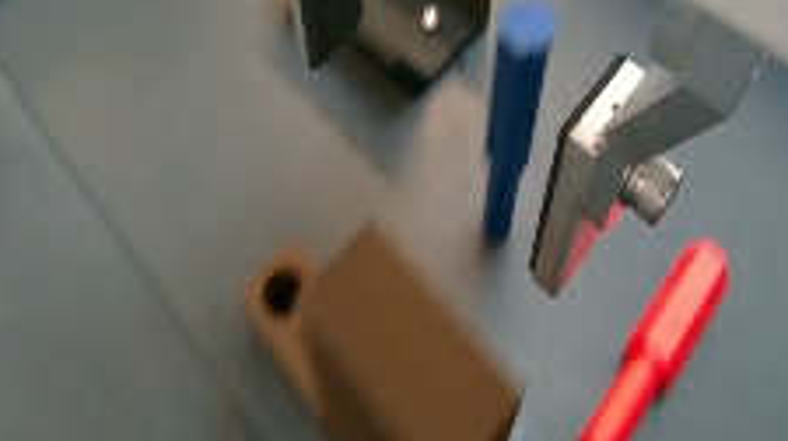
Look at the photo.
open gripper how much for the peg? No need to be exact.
About 2cm.

